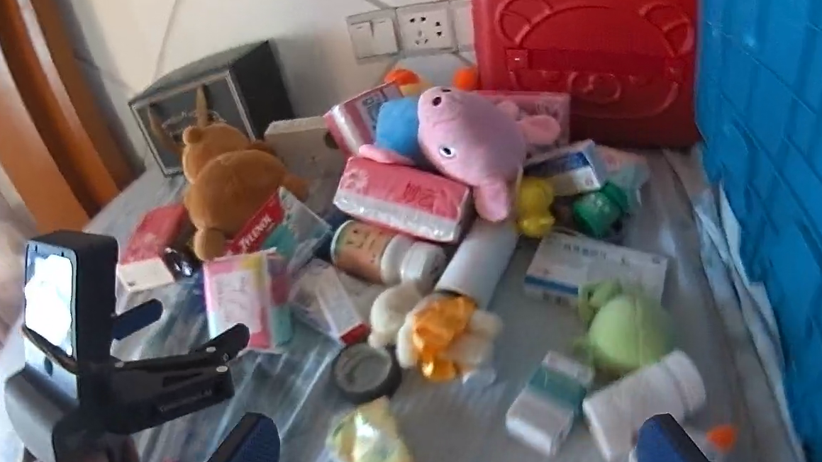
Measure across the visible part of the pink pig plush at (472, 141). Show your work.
Real size: about 10.1 cm
Opposite edges: (418, 109), (521, 170)
Apparent size = sqrt((521 - 418)^2 + (170 - 109)^2) = 120 px
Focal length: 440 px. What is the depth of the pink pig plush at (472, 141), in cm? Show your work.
Distance from the camera = focal length * real size / apparent size = 440 * 10.1 / 120 = 37.0 cm
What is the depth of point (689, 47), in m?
0.393
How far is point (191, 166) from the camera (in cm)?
45.8
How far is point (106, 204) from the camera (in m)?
0.767
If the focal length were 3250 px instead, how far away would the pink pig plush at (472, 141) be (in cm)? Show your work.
Distance from the camera = focal length * real size / apparent size = 3250 * 10.1 / 120 = 273.5 cm
